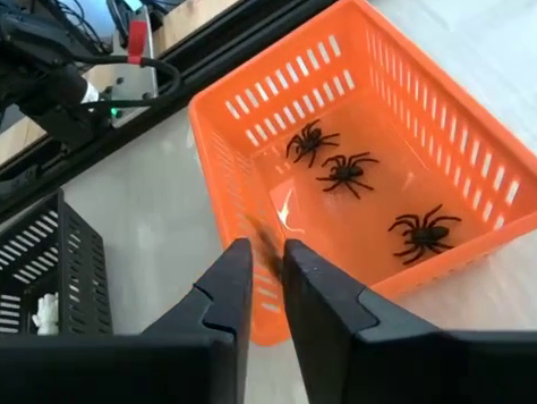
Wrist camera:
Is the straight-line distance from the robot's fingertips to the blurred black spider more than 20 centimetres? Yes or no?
No.
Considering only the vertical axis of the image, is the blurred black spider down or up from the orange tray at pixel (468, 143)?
down
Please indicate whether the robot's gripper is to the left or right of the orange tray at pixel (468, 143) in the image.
left
